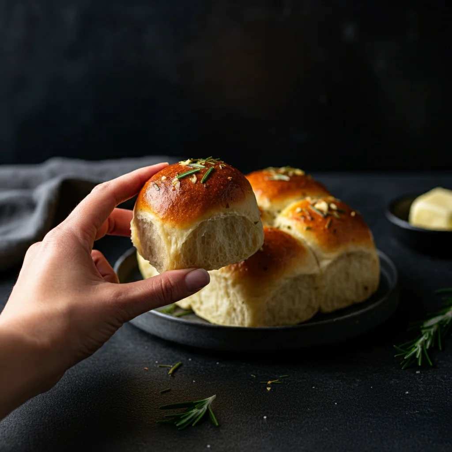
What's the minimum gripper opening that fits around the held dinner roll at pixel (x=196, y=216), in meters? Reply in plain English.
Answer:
The estimated width of the held dinner roll at pixel (x=196, y=216) is 0.070 meters.
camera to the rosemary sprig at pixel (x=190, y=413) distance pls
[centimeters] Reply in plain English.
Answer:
The rosemary sprig at pixel (x=190, y=413) lies at roughly 48.7 centimeters from the camera.
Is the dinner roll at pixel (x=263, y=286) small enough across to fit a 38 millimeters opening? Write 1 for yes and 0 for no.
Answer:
0
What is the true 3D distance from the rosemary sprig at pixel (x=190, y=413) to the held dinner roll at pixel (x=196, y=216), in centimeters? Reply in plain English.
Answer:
The rosemary sprig at pixel (x=190, y=413) and the held dinner roll at pixel (x=196, y=216) sit about 12.4 centimeters from each other.
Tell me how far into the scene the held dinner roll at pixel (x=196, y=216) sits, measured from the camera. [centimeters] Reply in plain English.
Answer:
Along the camera's viewing axis, the held dinner roll at pixel (x=196, y=216) is 48.3 centimeters out.
